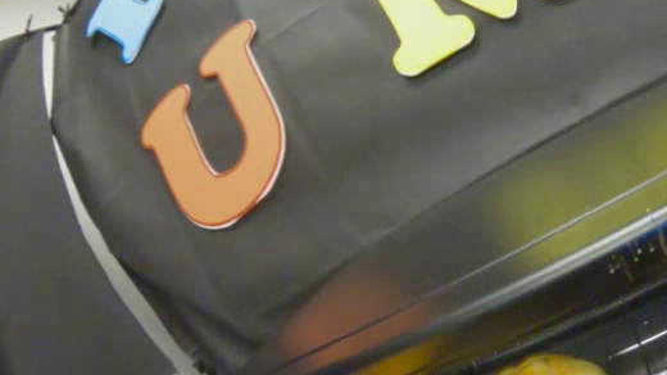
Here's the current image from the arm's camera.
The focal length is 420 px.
Q1. distance camera the spot at 489,334
I need it in cm. No need to be exact.
A1. 8 cm

Q2. Find the distance between the spot at 250,236 and the camera. I need it in cm. No need to be exact.
A2. 65 cm

Q3. How long would a straight line from the spot at 250,236 to the spot at 209,143 be (cm)? No need to be exact.
A3. 19 cm

Q4. Need depth of the spot at 173,285 from the camera. I need it in cm. No need to be exact.
A4. 75 cm

Q5. The spot at 629,313 is how far from the camera (cm)? No need to be exact.
A5. 23 cm

